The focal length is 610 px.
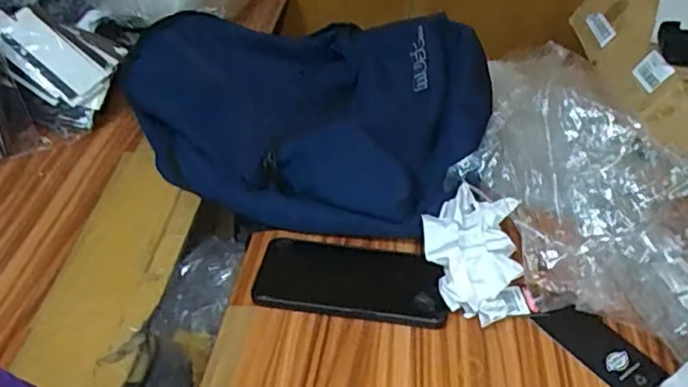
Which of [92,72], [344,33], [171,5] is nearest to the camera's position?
[92,72]

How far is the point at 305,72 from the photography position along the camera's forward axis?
0.808 meters

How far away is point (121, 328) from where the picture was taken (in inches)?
19.55

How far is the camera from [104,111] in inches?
28.96

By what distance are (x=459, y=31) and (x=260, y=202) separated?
12.63 inches

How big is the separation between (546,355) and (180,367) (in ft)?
1.093

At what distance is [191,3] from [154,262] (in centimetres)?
48.8

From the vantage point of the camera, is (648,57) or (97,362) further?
(648,57)

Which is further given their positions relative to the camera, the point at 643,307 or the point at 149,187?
the point at 149,187

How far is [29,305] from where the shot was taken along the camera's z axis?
0.536 meters

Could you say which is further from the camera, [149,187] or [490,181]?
[149,187]

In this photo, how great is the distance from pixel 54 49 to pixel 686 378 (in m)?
0.705

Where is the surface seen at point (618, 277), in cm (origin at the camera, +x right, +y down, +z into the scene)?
(21.8, 6.6, 47.7)

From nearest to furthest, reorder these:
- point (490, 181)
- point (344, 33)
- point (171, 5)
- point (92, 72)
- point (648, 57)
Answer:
point (490, 181), point (648, 57), point (92, 72), point (344, 33), point (171, 5)

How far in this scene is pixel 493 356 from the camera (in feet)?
1.624

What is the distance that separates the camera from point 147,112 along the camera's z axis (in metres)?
0.719

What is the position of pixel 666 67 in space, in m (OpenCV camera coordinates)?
(0.325, -0.127, 0.603)

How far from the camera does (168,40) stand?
0.766 m

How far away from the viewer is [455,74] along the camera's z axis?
70.8 cm

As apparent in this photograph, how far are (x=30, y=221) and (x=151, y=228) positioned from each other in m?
0.137

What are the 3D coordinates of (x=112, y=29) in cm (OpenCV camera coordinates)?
(-31.4, -22.3, 82.9)

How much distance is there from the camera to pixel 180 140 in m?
0.674

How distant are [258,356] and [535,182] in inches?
11.16
